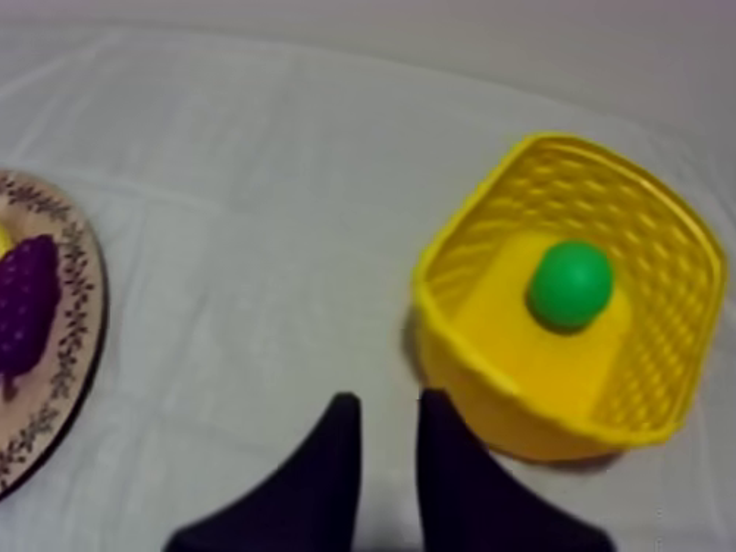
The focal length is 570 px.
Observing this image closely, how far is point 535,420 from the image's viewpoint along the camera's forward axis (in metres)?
0.28

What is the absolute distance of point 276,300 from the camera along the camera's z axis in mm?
404

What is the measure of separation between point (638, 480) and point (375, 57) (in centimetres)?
45.8

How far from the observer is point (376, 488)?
342mm

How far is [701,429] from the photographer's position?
37.7 centimetres

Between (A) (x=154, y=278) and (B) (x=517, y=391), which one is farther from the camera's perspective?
(A) (x=154, y=278)

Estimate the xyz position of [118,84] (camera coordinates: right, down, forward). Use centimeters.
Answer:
(-25.1, -18.9, 50.7)

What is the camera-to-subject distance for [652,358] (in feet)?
1.19

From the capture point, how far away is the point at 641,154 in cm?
52.3

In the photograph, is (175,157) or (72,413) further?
(175,157)

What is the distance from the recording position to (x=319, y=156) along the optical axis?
47.8cm

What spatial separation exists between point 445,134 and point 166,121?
25.6cm

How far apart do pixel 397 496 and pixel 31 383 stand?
259 millimetres

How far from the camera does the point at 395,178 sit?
0.47 m

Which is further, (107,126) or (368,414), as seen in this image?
(107,126)

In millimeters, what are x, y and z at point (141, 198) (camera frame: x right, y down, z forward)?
(-186, -63, 439)

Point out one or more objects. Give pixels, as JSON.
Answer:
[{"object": "basket", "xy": [504, 375]}]

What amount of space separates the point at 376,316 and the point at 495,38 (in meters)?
0.31
